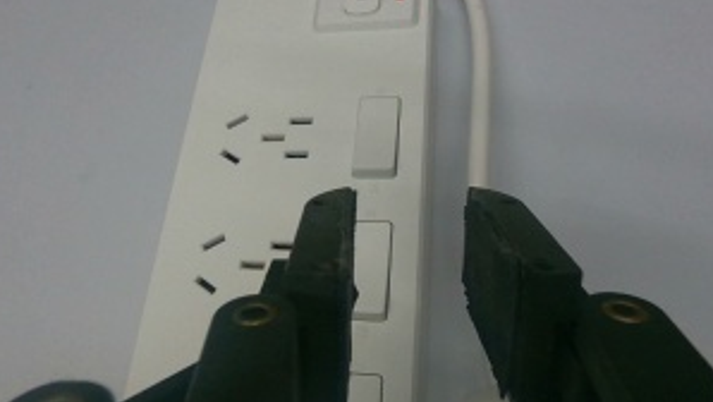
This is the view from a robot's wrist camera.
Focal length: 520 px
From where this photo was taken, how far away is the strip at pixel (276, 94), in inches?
roughly 7.2 inches

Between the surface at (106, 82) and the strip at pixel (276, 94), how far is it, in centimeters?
roughly 9.9 centimeters

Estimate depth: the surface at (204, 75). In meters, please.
roughly 0.193 meters

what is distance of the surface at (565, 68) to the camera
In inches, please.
roughly 7.5 inches

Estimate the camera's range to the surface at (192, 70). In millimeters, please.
roughly 226 millimeters

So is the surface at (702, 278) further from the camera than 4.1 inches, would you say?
yes

